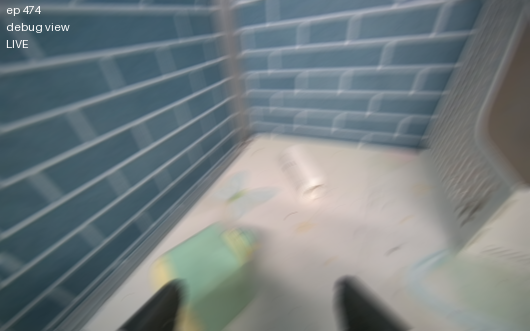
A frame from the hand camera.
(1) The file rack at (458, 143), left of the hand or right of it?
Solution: right
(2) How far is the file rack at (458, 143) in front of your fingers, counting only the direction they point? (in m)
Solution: 0.184
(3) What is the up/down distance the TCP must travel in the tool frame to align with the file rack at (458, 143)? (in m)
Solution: up 0.012
